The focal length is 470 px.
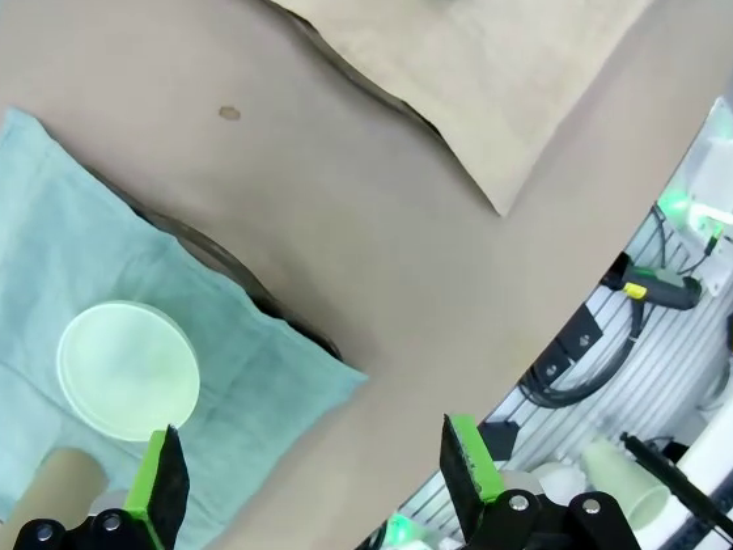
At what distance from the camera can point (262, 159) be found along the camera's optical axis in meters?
0.351

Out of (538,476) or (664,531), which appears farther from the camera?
(664,531)

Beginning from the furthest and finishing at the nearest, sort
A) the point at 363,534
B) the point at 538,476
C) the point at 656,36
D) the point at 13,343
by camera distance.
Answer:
the point at 538,476 > the point at 363,534 > the point at 656,36 > the point at 13,343

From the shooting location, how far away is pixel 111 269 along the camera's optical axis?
0.338 meters

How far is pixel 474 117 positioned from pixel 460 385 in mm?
242

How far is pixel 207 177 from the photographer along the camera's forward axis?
0.346 m

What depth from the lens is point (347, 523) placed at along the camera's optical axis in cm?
45.9

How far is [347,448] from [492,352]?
0.165 metres

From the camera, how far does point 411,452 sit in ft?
1.466

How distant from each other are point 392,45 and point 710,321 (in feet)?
2.368

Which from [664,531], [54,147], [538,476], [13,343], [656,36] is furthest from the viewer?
[664,531]

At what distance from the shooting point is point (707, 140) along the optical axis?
0.568 m

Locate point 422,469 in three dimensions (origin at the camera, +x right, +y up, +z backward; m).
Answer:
(0.058, -0.198, -0.455)

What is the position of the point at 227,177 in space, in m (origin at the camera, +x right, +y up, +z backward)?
(-0.106, 0.076, -0.349)

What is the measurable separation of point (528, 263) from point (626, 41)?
247 mm

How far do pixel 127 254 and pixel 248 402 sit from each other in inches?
6.28

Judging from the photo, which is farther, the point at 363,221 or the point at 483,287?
the point at 483,287

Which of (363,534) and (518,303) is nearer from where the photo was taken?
(518,303)

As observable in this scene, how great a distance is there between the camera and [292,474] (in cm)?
43.0

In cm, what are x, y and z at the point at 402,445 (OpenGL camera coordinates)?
(3.6, -16.6, -44.3)

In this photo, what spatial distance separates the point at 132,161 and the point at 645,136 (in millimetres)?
469

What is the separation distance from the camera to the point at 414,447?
44.5cm

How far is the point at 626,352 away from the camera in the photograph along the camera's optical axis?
0.642m
